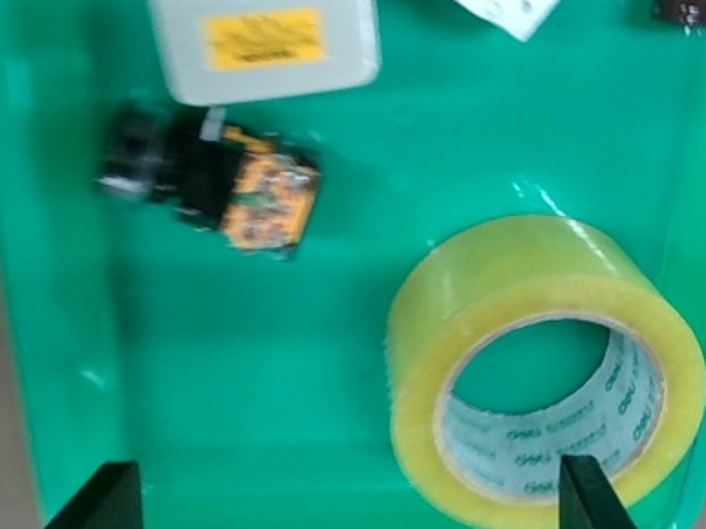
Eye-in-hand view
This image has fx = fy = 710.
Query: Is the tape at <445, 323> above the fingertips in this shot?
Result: yes
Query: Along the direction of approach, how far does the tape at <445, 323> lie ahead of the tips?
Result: about 2.7 in
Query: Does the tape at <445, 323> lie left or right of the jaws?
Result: right
